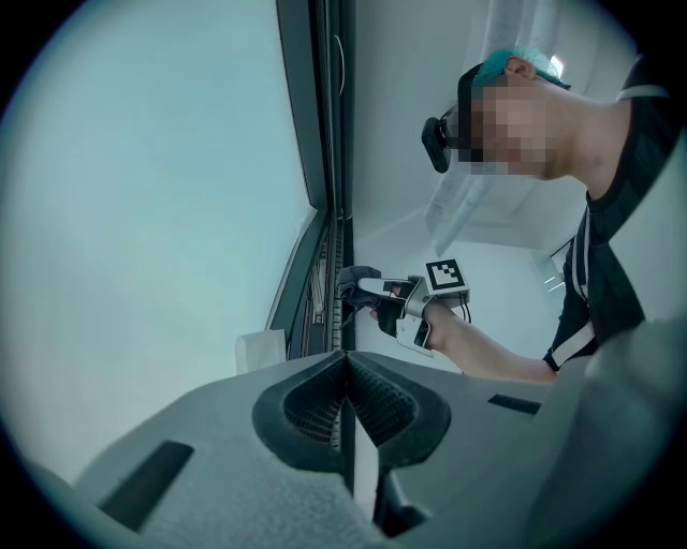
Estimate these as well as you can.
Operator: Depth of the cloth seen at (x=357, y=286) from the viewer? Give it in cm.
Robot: 31.2
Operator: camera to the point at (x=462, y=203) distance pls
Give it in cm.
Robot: 79.0
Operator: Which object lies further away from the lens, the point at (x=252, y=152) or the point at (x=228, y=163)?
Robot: point at (x=252, y=152)
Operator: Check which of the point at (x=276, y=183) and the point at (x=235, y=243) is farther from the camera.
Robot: point at (x=276, y=183)
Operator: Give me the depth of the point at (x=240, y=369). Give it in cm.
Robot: 19.9
